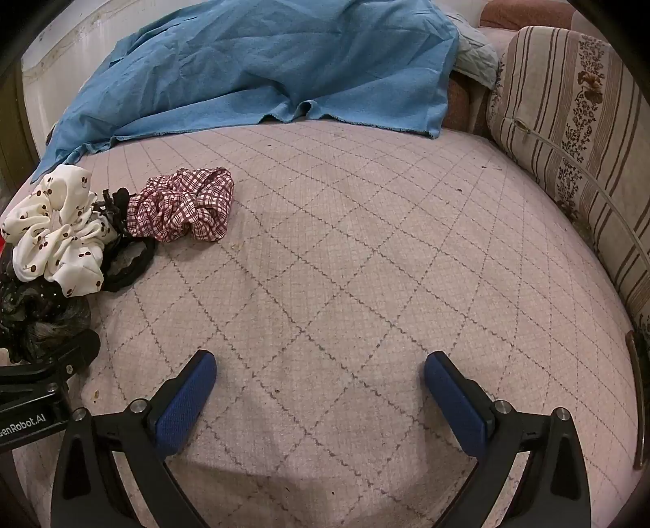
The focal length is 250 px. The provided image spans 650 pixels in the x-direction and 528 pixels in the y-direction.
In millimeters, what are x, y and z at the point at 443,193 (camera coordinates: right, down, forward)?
(116, -83, 208)

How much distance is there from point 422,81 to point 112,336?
0.507m

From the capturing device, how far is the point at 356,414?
9.6 centimetres

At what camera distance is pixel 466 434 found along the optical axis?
62mm

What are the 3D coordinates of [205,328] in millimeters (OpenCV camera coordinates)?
(-60, 25, 118)

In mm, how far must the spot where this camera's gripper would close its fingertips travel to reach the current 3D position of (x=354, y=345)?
20

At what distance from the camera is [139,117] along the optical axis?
0.324m

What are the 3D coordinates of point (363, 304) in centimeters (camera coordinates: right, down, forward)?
(2.2, 1.2, 13.1)

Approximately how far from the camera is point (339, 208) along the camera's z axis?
0.595 ft

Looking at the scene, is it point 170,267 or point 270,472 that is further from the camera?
point 170,267

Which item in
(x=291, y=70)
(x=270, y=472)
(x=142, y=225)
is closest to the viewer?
(x=270, y=472)

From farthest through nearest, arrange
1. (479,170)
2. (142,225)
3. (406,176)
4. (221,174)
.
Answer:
(479,170)
(406,176)
(221,174)
(142,225)

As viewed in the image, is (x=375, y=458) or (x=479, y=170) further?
(x=479, y=170)

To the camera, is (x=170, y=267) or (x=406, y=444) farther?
(x=170, y=267)

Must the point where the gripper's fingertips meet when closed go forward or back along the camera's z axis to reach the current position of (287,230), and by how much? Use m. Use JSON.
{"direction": "forward", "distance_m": 0.036}

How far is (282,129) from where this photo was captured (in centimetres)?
29.4

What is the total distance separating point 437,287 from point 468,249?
54 mm

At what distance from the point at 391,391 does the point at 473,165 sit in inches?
12.54

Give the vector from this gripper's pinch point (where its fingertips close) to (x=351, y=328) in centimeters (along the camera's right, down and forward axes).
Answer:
(1.4, -1.3, -0.7)

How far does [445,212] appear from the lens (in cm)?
18.8

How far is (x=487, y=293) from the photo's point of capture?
137mm

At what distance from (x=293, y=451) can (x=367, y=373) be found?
49mm

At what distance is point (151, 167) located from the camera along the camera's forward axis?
0.776 feet

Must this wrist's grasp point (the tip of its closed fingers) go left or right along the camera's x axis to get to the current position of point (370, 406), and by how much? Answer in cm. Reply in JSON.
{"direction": "right", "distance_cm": 2.0}

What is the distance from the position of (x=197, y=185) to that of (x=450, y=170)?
0.265m

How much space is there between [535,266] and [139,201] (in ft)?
1.055

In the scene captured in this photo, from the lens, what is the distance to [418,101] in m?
0.316
